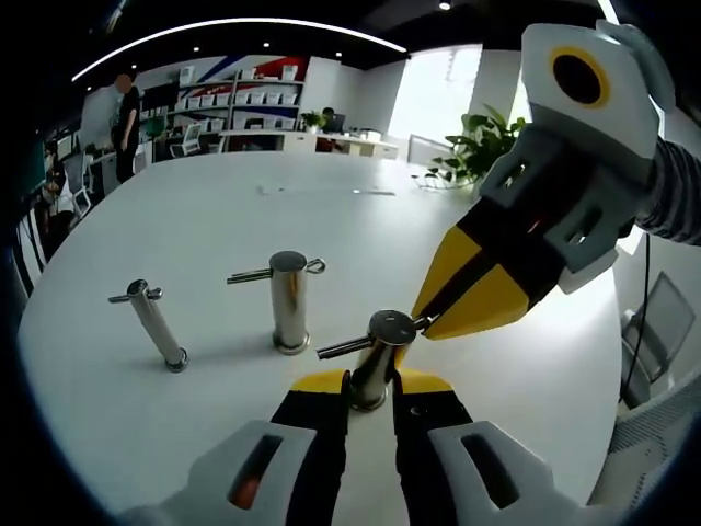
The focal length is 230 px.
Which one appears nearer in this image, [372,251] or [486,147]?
[372,251]

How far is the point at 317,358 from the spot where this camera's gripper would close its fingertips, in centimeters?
4.2

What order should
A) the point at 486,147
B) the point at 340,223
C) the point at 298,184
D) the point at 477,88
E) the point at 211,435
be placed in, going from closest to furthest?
the point at 211,435 → the point at 340,223 → the point at 298,184 → the point at 486,147 → the point at 477,88

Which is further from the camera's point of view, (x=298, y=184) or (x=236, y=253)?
(x=298, y=184)

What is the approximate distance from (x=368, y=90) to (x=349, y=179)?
5301 millimetres

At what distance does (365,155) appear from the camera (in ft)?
10.400

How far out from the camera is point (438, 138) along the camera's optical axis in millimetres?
2965

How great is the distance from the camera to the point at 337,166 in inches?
27.31

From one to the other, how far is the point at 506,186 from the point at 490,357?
0.138m

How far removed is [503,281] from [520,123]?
82.7 centimetres

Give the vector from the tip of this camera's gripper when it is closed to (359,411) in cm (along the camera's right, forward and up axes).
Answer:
(-0.7, -0.1, -2.4)

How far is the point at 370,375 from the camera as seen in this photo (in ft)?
0.325

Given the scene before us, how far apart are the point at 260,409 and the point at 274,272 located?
78 millimetres

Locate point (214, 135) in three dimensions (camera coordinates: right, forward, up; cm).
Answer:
(-293.1, 325.0, 256.2)

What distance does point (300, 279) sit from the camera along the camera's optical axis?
111mm

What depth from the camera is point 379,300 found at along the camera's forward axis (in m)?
0.200

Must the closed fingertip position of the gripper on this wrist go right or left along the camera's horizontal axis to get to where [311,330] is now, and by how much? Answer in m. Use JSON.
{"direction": "left", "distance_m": 0.042}

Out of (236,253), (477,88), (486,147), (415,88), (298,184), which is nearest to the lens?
(236,253)

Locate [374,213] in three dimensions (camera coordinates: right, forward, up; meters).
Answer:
(0.015, 0.377, 0.090)

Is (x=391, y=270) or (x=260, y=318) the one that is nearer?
(x=260, y=318)

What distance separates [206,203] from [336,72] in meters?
5.726

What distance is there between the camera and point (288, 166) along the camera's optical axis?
23.25 inches

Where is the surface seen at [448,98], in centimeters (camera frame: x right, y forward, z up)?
(123.4, 260.7, 251.1)

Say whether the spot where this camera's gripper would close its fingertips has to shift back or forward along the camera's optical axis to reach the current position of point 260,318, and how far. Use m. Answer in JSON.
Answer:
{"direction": "forward", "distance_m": 0.040}

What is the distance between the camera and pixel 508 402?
0.416 ft

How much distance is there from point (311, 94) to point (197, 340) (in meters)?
5.635

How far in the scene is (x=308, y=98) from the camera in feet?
13.281
